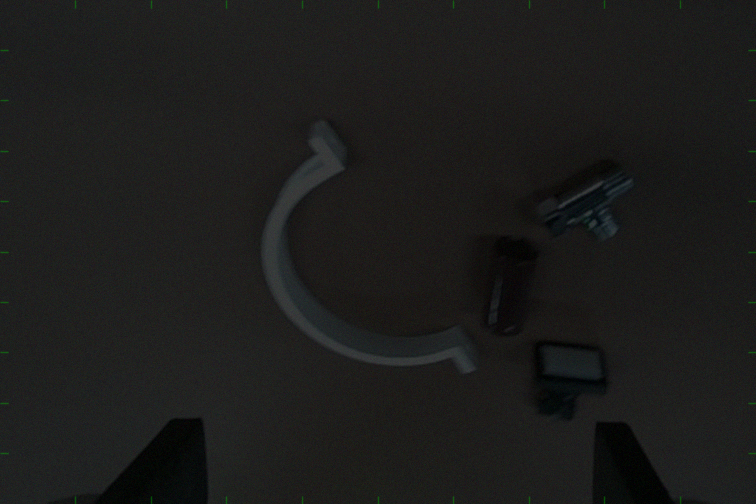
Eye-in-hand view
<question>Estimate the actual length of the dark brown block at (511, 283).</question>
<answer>Roughly 6.7 centimeters</answer>
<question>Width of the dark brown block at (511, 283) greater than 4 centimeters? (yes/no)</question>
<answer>No</answer>
